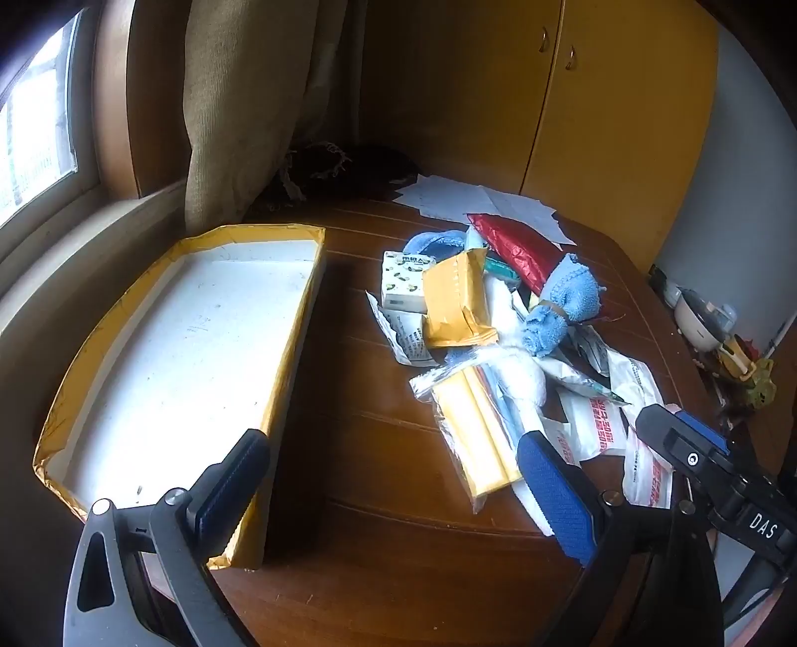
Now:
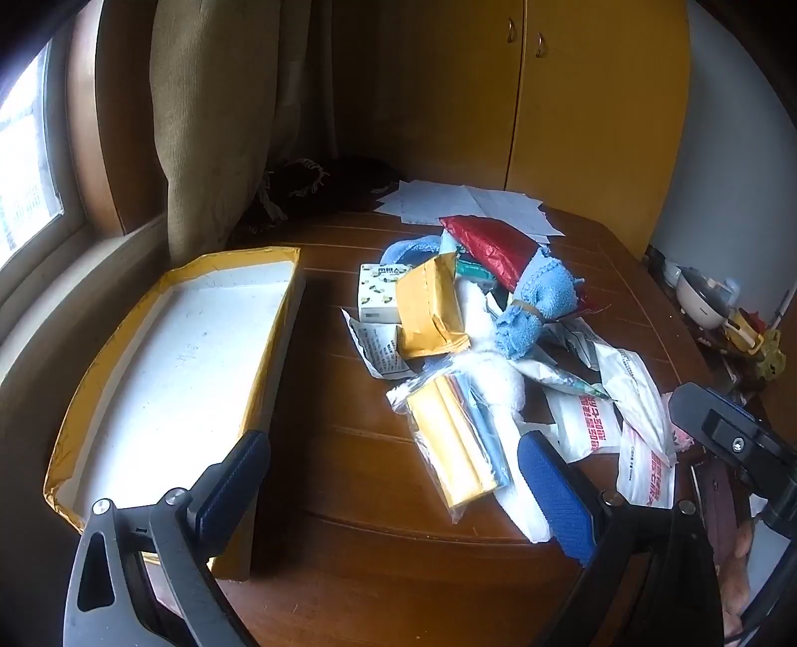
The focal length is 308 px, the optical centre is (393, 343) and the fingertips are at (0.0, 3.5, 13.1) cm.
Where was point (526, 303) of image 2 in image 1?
[555, 304]
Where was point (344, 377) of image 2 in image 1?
[365, 361]
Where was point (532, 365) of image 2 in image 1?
[555, 364]
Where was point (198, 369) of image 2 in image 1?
[209, 342]
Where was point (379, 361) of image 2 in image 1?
[405, 348]
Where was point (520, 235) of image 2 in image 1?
[544, 239]
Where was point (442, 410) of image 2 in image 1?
[469, 400]
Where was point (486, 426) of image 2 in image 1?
[512, 419]
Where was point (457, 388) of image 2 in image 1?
[484, 379]
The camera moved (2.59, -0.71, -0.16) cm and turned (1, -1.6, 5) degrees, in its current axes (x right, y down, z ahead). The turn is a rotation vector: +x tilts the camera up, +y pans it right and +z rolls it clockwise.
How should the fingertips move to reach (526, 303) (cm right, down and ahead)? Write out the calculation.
In image 1: (555, 304)
Lens distortion: too large to triangulate
Depth by eye: about 18.8 cm
Right of the camera: about 8.8 cm
Down from the camera: about -2.7 cm
Offset = (right, down, depth) - fingertips = (8.8, -2.7, 18.8) - (0.0, 3.5, 13.1) = (8.8, -6.2, 5.7) cm
Would the fingertips close on that exact spot? no
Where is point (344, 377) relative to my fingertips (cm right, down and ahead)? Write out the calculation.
In image 1: (365, 361)
Lens distortion: small
Corrected for the turn = (365, 361) rotated by (-1, 1.6, -5) degrees = (376, 368)
Disparity in x = 376 - 344 = 32 px
Pixels from centre = 376 - 393 = -17 px
Depth = (focal length * move right - pixels from centre * move ahead) / disparity = (308 * 2.59 - (-17) * (-0.16)) / 32 = (797.72 - 2.72) / 32 = 795 / 32 = 24.8 cm
Right of the camera = (x - centre x) * depth / focal length = (344 - 393) * 24.8 / 308 = -3.9 cm
Down from the camera = (y - centre y) * depth / focal length = (377 - 343) * 24.8 / 308 = 2.7 cm
Offset = (right, down, depth) - fingertips = (-3.9, 2.7, 24.8) - (0.0, 3.5, 13.1) = (-3.9, -0.8, 11.7) cm
Would the fingertips close on that exact spot? no
